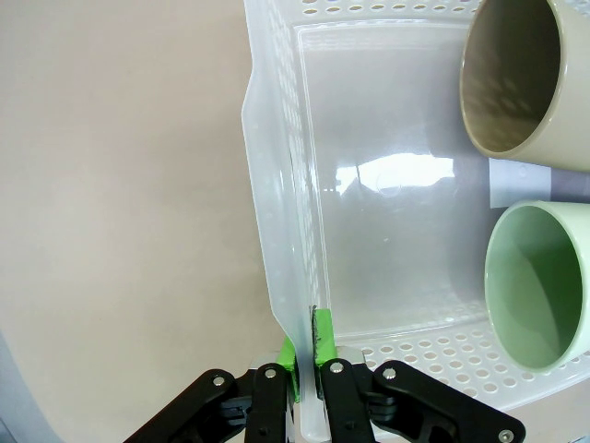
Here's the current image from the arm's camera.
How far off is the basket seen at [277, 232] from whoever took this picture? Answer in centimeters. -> Roughly 11.0 centimeters.
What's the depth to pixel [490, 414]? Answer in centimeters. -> Roughly 7.1 centimeters.
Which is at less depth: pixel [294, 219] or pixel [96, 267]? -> Pixel [294, 219].
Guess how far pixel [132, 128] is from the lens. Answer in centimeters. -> Roughly 20.0 centimeters.
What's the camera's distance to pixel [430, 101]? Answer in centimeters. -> Roughly 17.0 centimeters.
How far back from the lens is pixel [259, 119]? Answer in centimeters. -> Roughly 10.4 centimeters.
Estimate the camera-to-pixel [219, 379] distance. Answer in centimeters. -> Roughly 9.7 centimeters.
